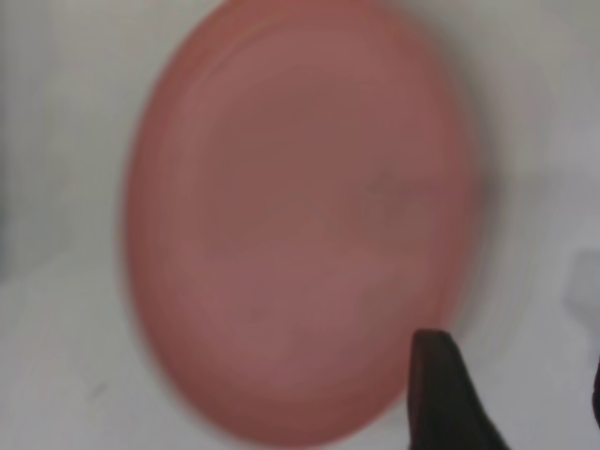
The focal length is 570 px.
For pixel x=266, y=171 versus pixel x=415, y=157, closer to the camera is pixel x=415, y=157.
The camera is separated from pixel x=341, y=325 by 0.251 metres.
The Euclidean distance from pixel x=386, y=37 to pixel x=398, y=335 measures 0.123 metres.
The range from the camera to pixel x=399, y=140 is 0.233 metres.
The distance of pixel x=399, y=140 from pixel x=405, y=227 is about 0.036 metres.
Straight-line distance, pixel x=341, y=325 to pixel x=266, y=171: 0.082 metres.
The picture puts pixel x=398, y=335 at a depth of 0.235 metres.
